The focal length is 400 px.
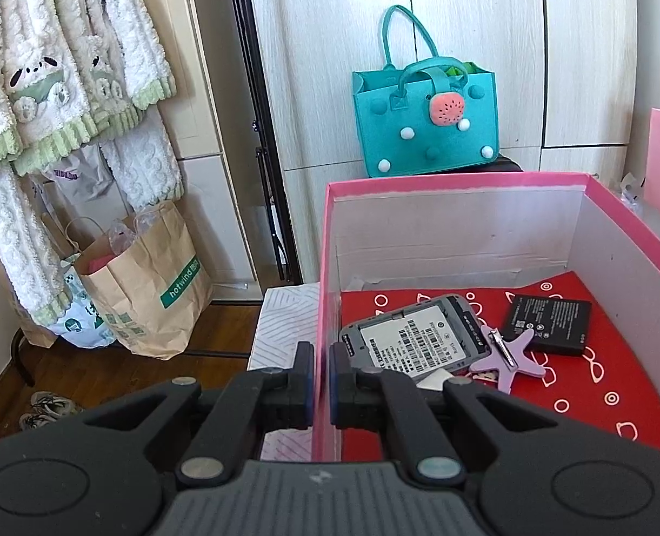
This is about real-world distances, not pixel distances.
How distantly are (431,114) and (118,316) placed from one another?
83.1 centimetres

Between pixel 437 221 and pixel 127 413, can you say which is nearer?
pixel 127 413

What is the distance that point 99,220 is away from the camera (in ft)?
3.681

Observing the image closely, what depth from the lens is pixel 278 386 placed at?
0.322 ft

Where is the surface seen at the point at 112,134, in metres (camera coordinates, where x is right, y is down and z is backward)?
(-0.461, -0.283, -0.739)

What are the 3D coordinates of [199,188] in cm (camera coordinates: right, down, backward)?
(-37.7, -22.9, -111.8)

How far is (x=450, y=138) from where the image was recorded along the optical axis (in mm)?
761

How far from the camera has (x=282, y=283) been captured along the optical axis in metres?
1.392

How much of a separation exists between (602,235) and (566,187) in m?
0.046

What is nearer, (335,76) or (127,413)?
(127,413)

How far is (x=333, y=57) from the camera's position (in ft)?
2.691

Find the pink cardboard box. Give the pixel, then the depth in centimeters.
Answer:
(452, 183), 26.8 centimeters

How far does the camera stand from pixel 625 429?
174 millimetres

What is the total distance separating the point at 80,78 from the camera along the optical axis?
0.630 meters

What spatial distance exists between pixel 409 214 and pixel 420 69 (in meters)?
0.519

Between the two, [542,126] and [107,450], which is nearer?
[107,450]

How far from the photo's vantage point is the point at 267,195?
113.8 cm

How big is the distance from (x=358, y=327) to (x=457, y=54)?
0.824 metres
